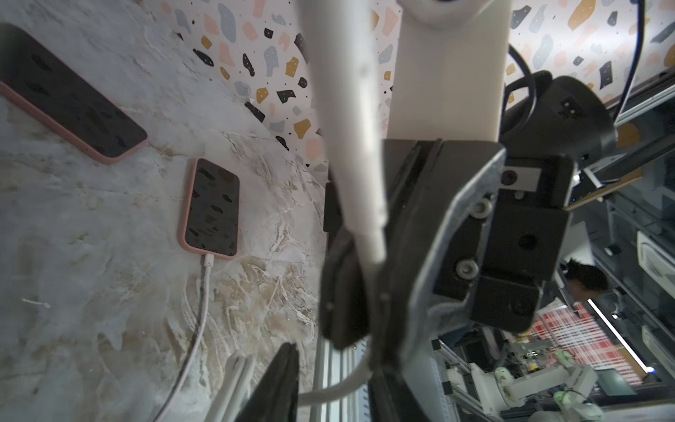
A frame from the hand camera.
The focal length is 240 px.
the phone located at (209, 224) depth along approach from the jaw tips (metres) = 0.224
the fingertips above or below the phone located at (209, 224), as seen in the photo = below
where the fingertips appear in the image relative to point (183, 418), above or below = above
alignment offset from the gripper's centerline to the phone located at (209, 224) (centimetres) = 16.9 left, 6.4 down
